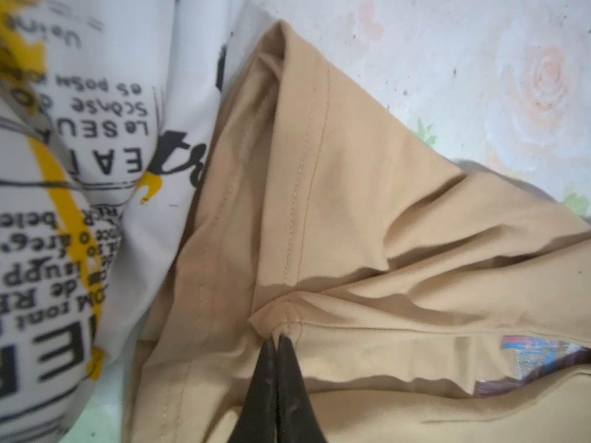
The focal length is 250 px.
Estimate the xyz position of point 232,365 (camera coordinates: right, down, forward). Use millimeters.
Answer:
(-27, 56, 104)

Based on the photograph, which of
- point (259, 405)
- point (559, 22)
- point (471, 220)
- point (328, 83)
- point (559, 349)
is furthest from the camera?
point (559, 349)

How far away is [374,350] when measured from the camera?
0.431 feet

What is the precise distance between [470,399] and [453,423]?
0.020 meters

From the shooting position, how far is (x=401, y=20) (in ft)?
0.393

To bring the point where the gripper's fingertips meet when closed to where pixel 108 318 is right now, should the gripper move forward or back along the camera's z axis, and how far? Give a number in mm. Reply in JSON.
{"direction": "back", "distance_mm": 27}

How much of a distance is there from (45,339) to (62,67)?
0.181ft

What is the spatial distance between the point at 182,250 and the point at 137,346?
4.1 cm

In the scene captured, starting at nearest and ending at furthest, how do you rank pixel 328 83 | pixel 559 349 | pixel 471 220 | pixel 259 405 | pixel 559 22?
1. pixel 259 405
2. pixel 328 83
3. pixel 471 220
4. pixel 559 22
5. pixel 559 349

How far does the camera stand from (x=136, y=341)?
9.2 centimetres

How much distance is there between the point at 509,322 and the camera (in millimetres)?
155

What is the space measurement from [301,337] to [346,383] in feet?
0.138

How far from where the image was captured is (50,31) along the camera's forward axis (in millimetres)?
47

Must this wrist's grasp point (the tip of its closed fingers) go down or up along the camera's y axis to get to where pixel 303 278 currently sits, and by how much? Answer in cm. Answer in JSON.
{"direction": "up", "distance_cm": 2.5}

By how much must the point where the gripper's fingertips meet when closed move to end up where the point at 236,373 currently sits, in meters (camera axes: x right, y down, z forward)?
(-0.018, 0.013, 0.011)

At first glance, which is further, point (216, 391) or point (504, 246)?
point (504, 246)

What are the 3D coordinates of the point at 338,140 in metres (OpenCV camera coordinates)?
(0.016, -0.029, 0.095)

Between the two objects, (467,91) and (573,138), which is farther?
(573,138)

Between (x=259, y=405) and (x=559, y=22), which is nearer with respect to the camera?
(x=259, y=405)

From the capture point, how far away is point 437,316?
13.8cm

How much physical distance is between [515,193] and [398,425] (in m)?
0.129

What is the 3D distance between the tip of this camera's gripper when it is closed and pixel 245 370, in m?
0.022

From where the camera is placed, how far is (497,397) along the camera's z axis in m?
0.169

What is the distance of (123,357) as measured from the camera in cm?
9.2

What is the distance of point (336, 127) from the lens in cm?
9.3

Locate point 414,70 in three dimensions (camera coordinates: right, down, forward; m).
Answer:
(0.058, -0.070, 0.126)

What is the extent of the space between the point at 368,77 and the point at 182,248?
0.107 metres
